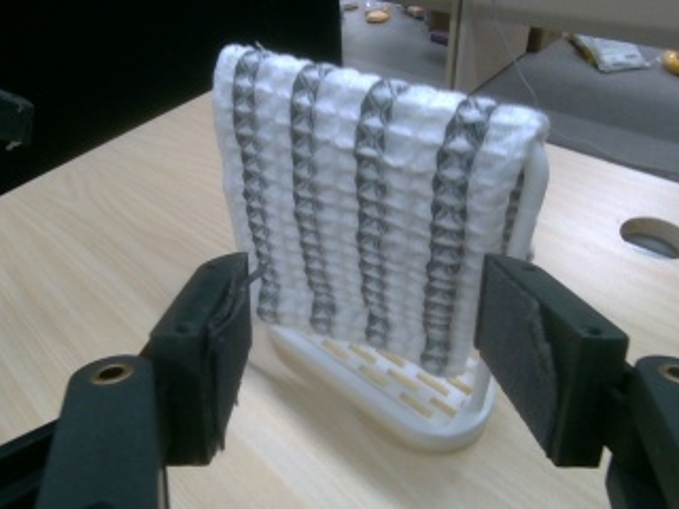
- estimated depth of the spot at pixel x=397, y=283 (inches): 8.4
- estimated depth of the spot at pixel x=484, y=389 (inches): 9.6
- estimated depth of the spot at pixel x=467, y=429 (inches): 9.8
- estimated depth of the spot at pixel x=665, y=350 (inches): 11.9
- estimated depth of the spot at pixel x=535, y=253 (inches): 14.6
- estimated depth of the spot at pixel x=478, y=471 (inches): 10.2
